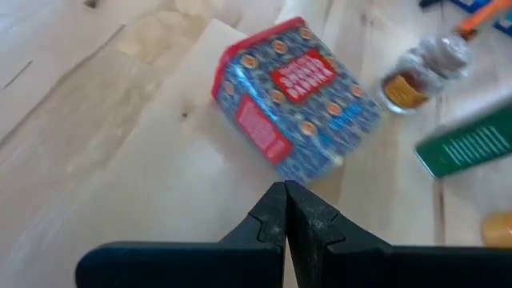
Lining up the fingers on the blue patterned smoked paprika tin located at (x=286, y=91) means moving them 0.2 inches right and 1.4 inches up.
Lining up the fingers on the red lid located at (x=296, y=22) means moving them 0.5 inches right and 2.8 inches up.
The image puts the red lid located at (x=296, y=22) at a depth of 6.0 inches.
